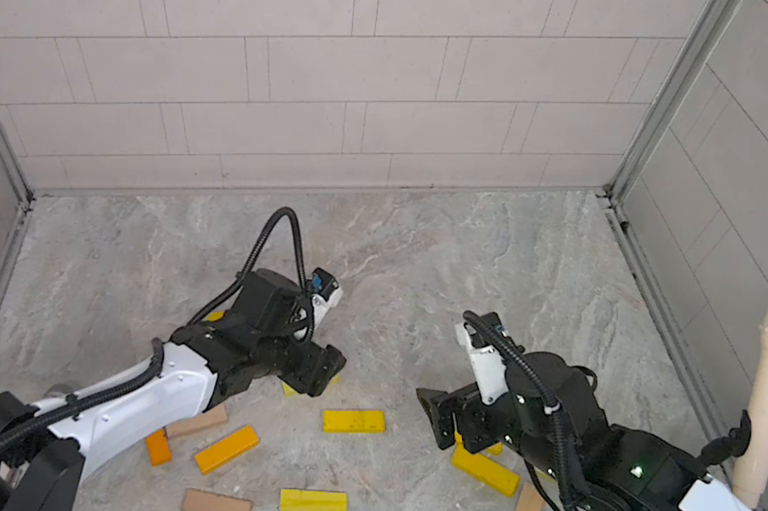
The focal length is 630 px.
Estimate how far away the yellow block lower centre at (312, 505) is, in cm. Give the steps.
Physical span: about 9.6 cm
Edges: (277, 505), (348, 505)
Span in pixels = 348 - 277 = 71 px
Depth = focal length * physical span / span in pixels = 630 * 9.6 / 71 = 85.2 cm
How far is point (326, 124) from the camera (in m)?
1.148
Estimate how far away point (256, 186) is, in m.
1.249
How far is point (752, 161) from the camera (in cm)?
91.2
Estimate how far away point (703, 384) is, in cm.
101.0
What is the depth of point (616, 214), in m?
1.236
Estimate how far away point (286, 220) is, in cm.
73.3
